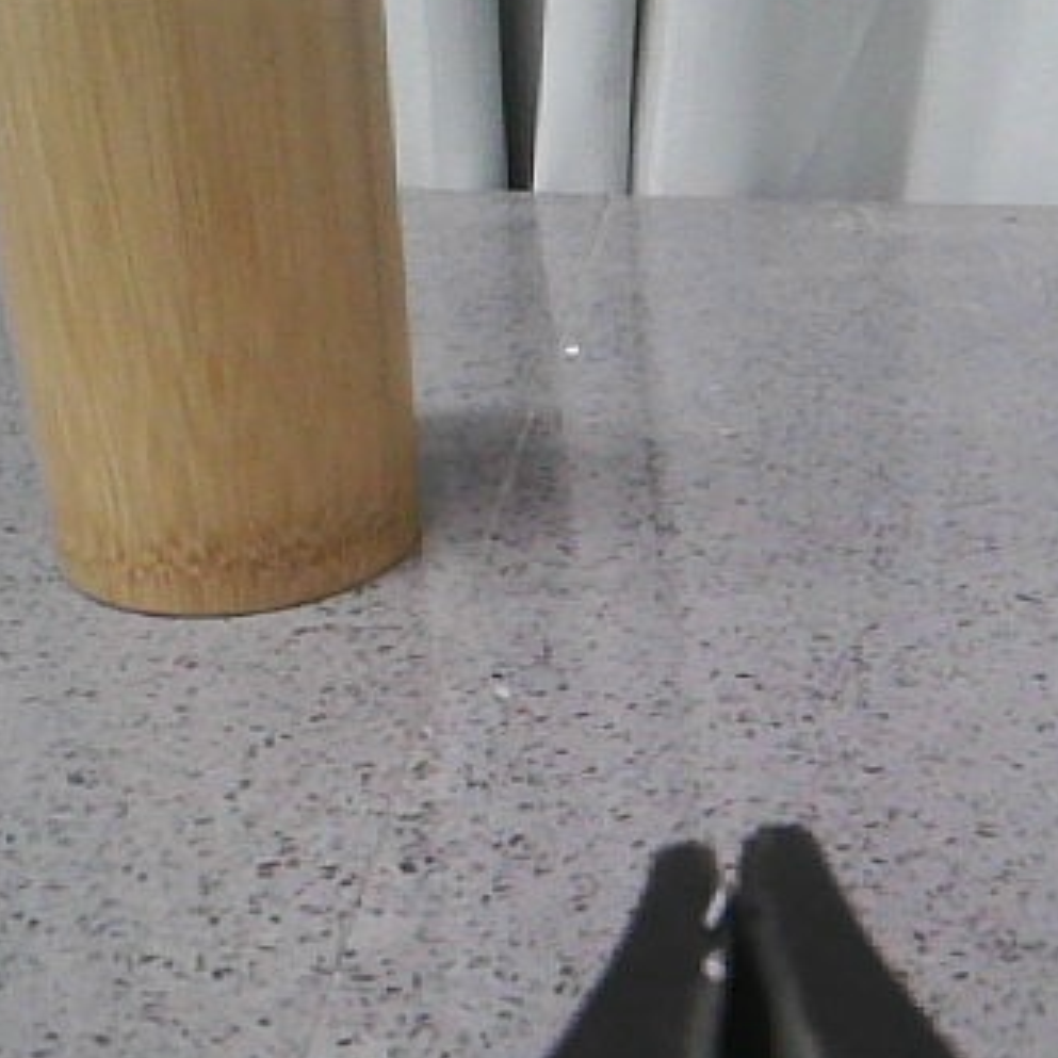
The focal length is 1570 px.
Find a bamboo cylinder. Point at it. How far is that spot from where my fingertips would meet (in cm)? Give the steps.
Where the fingertips would meet: pixel (765, 957), depth ≈ 11.7 cm
Bamboo cylinder: pixel (171, 81), depth ≈ 28.2 cm
Ahead = object depth - fingertip depth = 28.2 - 11.7 = 16.5 cm
Right of the fingertips ≈ -10.1 cm
Down from the fingertips ≈ -11.1 cm
Straight-line distance = √(ahead² + right² + down²) = √(16.5² + (-10.1)² + (-11.1)²) = 22.3 cm
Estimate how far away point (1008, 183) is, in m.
0.69
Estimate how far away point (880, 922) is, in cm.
24.4
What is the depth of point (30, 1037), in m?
0.22
